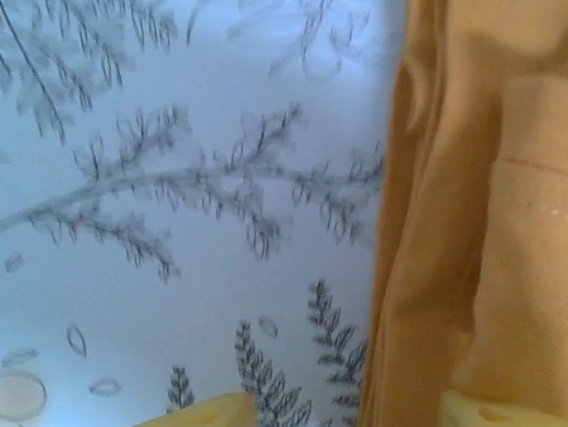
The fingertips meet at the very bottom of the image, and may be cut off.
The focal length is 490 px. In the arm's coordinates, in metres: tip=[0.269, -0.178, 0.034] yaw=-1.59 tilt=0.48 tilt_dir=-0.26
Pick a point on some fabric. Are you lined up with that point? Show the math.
Fabric: pixel (566, 195)
Where the gripper would land: (336, 382)
Error right in the picture ≈ 0.039 m
Error up in the picture ≈ 0.041 m
Picture right, in the arm's axes = (cos(yaw), sin(yaw)) = (cos(-1.59), sin(-1.59)) = (-0.019, -1.000)
Picture up, in the arm's axes = (-sin(yaw), cos(yaw)) = (1.000, -0.019)
Move = error right × picture right + error up × picture up = 0.039 × (-0.019, -1.000) + 0.041 × (1.000, -0.019) = (0.040, -0.040) m
Goal = tip + move = (0.269, -0.178) + (0.040, -0.040) = (0.309, -0.218) m
Length of the move = √(0.040² + (-0.040)²) = 0.057 m
Lined up (within 0.02 m)? 0.057 ≥ 0.02, so no
